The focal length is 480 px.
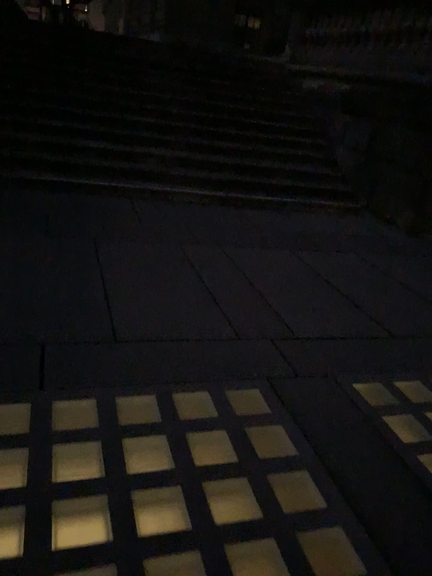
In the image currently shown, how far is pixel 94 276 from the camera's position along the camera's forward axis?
3281 mm

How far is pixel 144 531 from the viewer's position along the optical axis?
158 cm

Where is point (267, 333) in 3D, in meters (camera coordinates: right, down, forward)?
(0.33, 0.32, 2.98)

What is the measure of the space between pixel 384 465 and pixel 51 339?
173 centimetres

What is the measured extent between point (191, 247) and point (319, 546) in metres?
2.86

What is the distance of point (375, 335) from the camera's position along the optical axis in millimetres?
3201

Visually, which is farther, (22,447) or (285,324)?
(285,324)

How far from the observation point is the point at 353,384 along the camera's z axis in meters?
2.59

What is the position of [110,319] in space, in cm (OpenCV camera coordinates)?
(-62, 22, 279)

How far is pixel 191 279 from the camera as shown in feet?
11.6

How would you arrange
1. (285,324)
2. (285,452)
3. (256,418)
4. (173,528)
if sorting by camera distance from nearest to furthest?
(173,528) < (285,452) < (256,418) < (285,324)

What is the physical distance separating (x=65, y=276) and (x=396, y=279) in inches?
113

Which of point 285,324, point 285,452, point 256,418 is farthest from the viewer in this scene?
point 285,324

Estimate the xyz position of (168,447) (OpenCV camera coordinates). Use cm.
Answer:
(-19, 68, 195)

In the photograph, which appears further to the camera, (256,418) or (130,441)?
(256,418)

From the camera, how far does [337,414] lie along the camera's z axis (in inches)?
91.5

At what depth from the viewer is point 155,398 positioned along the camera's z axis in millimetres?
2225

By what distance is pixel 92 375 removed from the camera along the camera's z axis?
2291mm

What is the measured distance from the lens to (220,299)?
3.31 meters

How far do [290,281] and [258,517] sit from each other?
231cm

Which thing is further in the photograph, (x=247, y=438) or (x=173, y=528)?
(x=247, y=438)

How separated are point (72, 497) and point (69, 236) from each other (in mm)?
2631

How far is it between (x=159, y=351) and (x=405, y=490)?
52.8 inches
